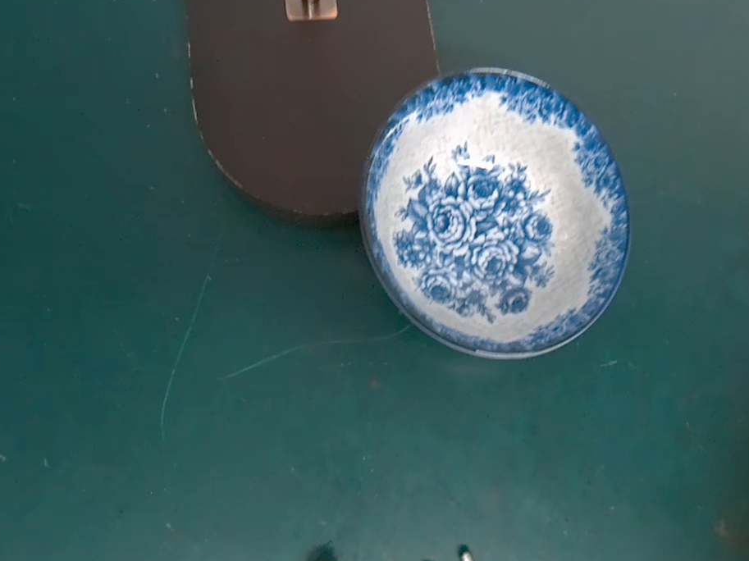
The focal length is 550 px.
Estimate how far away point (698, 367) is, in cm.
28.5
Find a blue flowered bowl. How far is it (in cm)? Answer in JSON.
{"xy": [492, 221], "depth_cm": 27.3}
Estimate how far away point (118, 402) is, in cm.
24.0
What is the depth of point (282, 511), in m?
0.240
